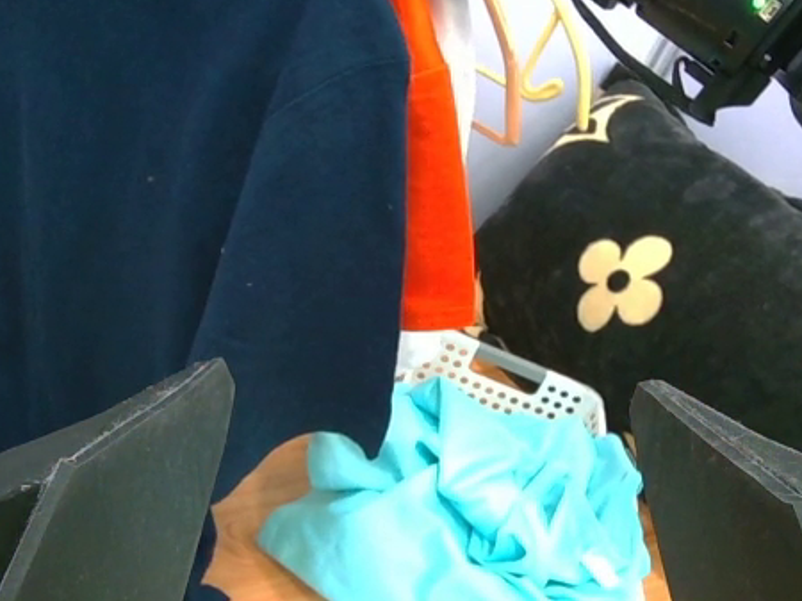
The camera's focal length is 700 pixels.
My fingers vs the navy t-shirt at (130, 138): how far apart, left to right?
Left 14.8cm

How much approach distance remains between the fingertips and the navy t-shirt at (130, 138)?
18.9cm

